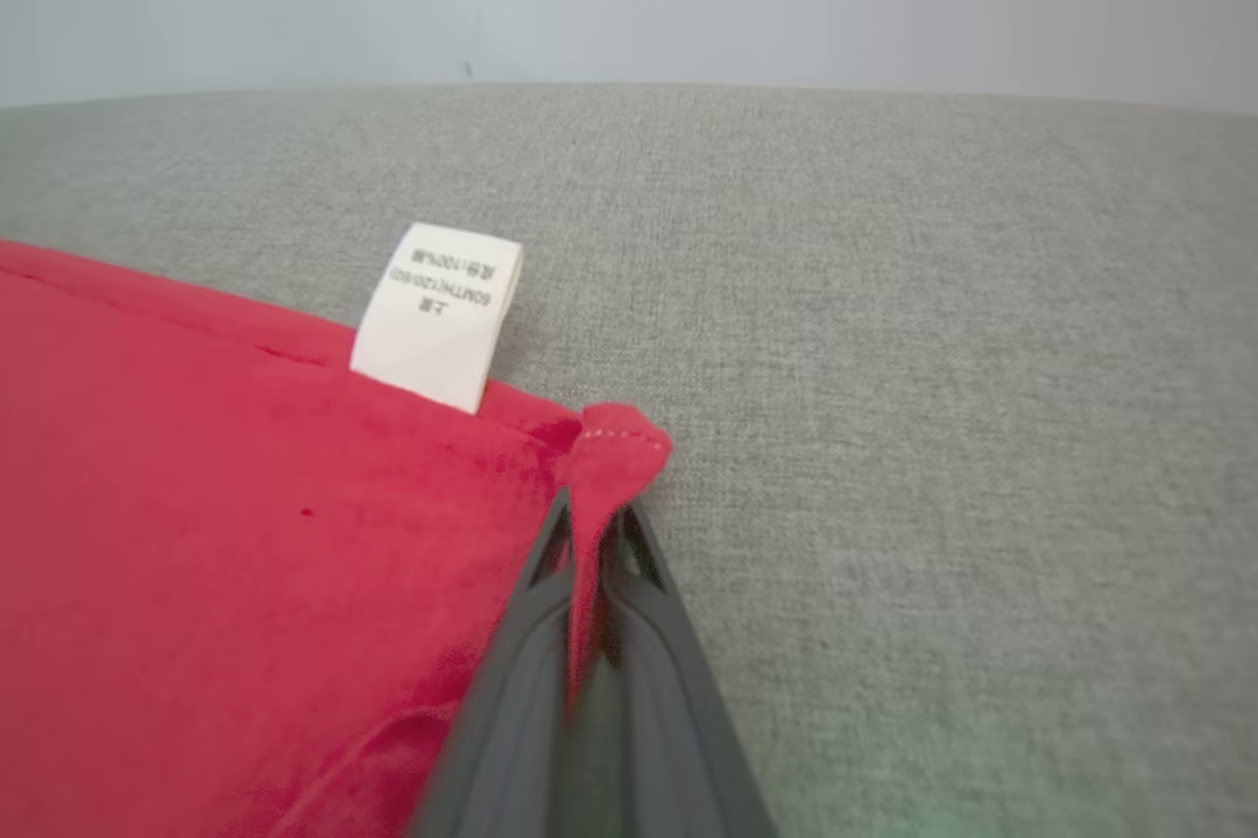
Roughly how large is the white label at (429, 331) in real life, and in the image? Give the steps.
Real size ≈ 3.2 cm
Edges: (411, 391), (461, 230)
Apparent size = sqrt((461 - 411)^2 + (391 - 230)^2) = 169 px
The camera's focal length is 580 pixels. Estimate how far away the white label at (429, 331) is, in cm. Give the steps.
Distance = focal length * real size / apparent size = 580 * 3.2 / 169 = 11.0 cm
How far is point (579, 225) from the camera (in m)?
0.149
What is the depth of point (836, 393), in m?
0.112
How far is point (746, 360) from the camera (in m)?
0.118
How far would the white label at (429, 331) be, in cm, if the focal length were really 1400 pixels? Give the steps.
Distance = focal length * real size / apparent size = 1400 * 3.2 / 169 = 26.5 cm
